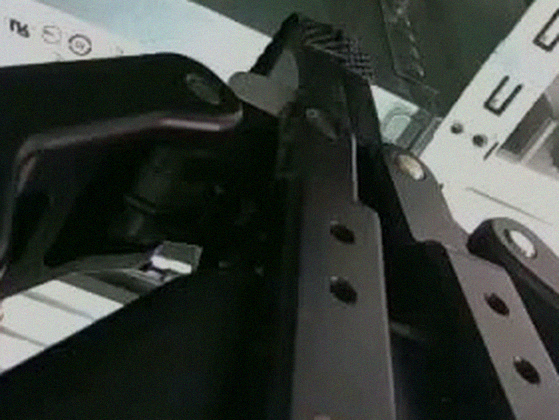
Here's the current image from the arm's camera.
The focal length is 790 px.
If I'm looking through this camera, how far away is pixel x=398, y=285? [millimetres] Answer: 108
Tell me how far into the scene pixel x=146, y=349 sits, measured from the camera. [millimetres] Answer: 78
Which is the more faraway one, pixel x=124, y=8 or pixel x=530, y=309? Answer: pixel x=124, y=8
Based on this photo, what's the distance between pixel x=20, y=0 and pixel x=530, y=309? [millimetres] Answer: 159
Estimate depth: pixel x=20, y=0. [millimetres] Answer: 208
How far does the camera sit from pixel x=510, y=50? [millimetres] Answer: 199
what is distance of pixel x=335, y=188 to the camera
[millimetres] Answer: 104
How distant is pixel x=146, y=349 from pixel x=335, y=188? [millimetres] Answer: 36
